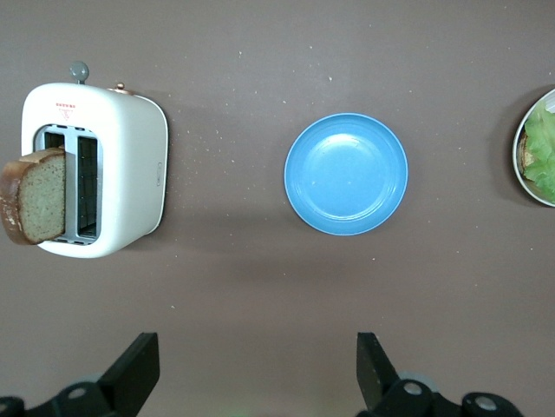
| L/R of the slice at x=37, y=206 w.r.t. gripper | Left. |
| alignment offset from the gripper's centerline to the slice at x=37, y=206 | 26.9 cm left, 5.0 cm up. |
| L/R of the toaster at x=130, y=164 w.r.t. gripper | Left. |
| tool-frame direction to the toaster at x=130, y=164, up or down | Up. |
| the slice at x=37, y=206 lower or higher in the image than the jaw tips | Higher. |
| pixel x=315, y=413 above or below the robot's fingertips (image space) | Below. |
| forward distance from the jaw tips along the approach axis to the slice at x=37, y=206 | 22.3 cm. |
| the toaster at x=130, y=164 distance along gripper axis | 28.2 cm. |
